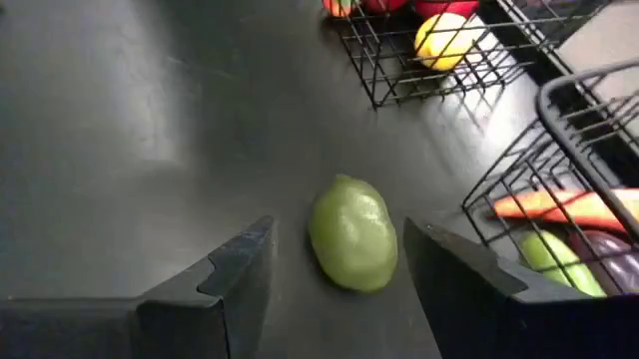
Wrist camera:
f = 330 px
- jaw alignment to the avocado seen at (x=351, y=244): right: 1.0 cm and down: 5.2 cm
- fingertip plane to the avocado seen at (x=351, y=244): 7.4 cm
